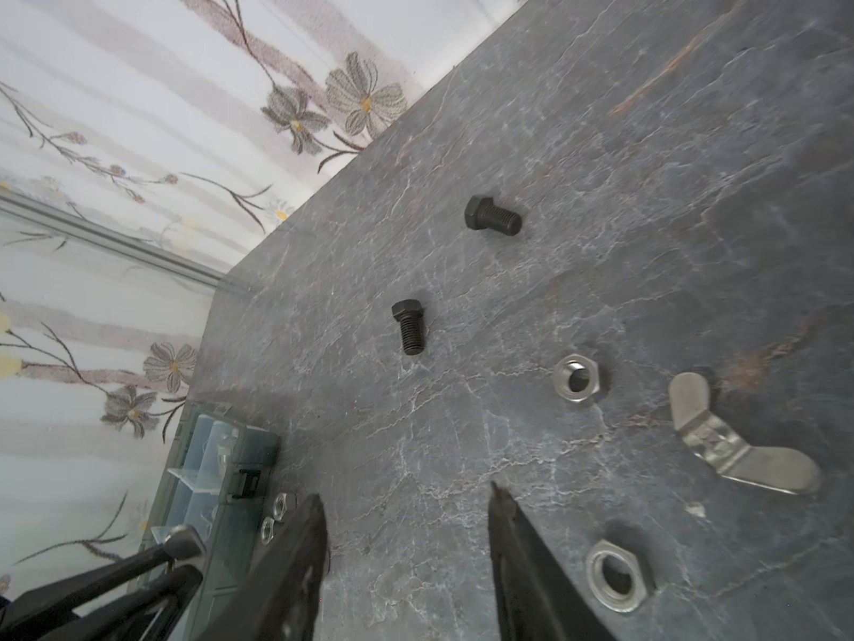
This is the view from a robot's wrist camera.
If the gripper sweeps from the far left of the camera view to the far right, does it pass the black screw at (485, 217) after or before passing its current position?
Answer: After
If the lens is focused on the black screw at (485, 217), should I tell the photographer to turn the focus nearer or farther to sharpen the shiny silver metal wing nut at (777, 468)?
Answer: Nearer
Would tapping the shiny silver metal wing nut at (777, 468) from the left move it closer to the middle of the image?
Answer: No
Rotate the picture so its right edge becomes the top. Is the black screw at (485, 217) now above or below the shiny silver metal wing nut at (777, 468)?
Answer: Below
Compared with the black screw at (485, 217), does the shiny silver metal wing nut at (777, 468) need the focus ring turned more toward infinity?
Answer: No
